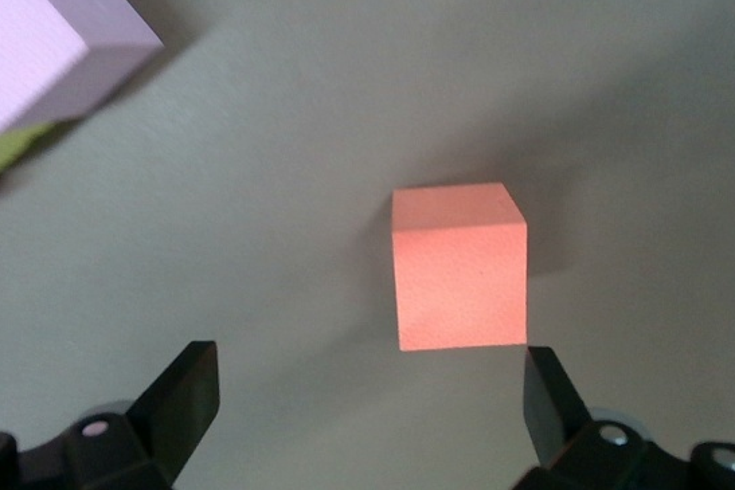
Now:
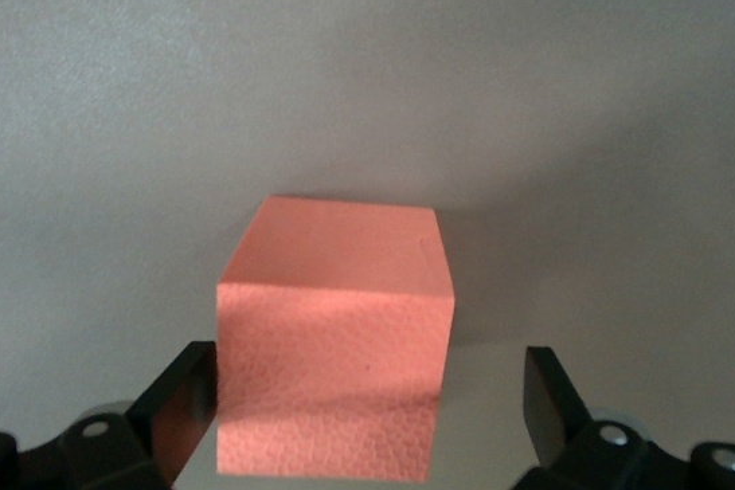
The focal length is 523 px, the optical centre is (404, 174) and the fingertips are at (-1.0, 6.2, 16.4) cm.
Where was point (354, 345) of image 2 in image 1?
[470, 259]
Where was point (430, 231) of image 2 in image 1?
[504, 195]
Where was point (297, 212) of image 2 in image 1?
[418, 195]
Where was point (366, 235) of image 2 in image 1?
[464, 200]
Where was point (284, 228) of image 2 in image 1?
[414, 204]
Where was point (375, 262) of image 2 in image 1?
[474, 212]
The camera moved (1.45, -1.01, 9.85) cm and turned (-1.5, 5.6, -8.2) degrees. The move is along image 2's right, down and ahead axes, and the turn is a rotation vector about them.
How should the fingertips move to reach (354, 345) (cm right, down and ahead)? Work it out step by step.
Same point in image 1: (470, 259)
Lens distortion: small
Corrected for the turn = (470, 259) rotated by (1.5, -5.6, 8.2) degrees = (407, 249)
Parallax in y = 249 - 345 = -96 px
Pixels from centre = 249 - 174 = 75 px
Depth = (focal length * move down - pixels from centre * move ahead) / parallax = (523 * (-1.01) - 75 * 9.85) / (-96) = (-528.23 - 738.75) / (-96) = -1266.98 / (-96) = 13.2 cm
Right of the camera = (x - centre x) * depth / focal length = (354 - 404) * 13.2 / 523 = -1.3 cm
Down from the camera = (y - centre y) * depth / focal length = (345 - 174) * 13.2 / 523 = 4.3 cm
From the fingertips = (right, down, depth) - fingertips = (-1.3, 4.3, 13.2) - (-1.0, 6.2, 16.4) = (-0.3, -1.9, -3.2) cm
Between the fingers? no
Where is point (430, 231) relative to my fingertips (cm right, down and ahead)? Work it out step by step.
Same point in image 1: (504, 195)
Lens distortion: small
Corrected for the turn = (504, 195) rotated by (1.5, -5.6, 8.2) degrees = (449, 191)
Parallax in y = 191 - 231 = -40 px
Pixels from centre = 191 - 174 = 17 px
Depth = (focal length * move down - pixels from centre * move ahead) / parallax = (523 * (-1.01) - 17 * 9.85) / (-40) = (-528.23 - 167.45) / (-40) = -695.68 / (-40) = 17.4 cm
Right of the camera = (x - centre x) * depth / focal length = (430 - 404) * 17.4 / 523 = 0.9 cm
Down from the camera = (y - centre y) * depth / focal length = (231 - 174) * 17.4 / 523 = 1.9 cm
From the fingertips = (right, down, depth) - fingertips = (0.9, 1.9, 17.4) - (-1.0, 6.2, 16.4) = (1.9, -4.3, 1.0) cm
Between the fingers? no
